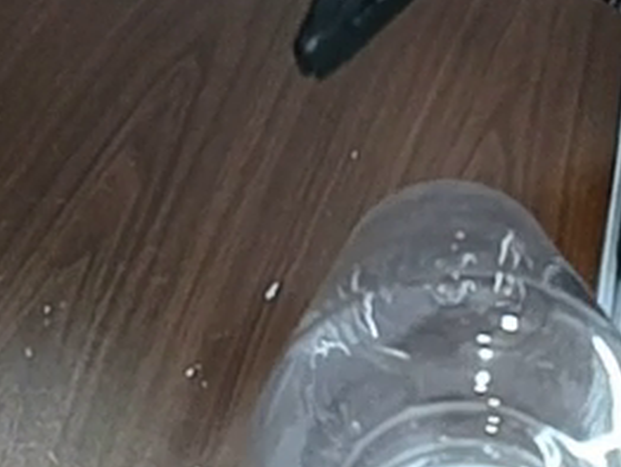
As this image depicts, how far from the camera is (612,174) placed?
51.6 cm

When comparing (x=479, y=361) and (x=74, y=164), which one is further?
(x=74, y=164)

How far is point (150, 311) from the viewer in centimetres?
37.8

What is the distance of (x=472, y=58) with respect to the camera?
52.3cm

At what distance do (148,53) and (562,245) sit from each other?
273 mm

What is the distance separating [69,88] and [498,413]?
0.360m

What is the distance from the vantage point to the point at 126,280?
1.247 feet

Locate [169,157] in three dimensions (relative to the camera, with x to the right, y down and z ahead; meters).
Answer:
(-0.075, -0.039, 0.417)

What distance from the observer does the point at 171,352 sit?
0.372m

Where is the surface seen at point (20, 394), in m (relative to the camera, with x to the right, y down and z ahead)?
(-0.131, 0.073, 0.341)

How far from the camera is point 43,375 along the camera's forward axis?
34.8 centimetres

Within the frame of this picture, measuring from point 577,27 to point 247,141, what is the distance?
29.8cm

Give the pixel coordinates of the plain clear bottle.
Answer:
(461, 356)

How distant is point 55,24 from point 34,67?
3.3cm

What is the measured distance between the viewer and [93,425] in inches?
13.59

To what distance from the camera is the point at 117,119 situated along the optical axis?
41.7 cm

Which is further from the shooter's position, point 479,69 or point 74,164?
point 479,69

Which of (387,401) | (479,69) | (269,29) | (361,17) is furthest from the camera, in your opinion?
(479,69)
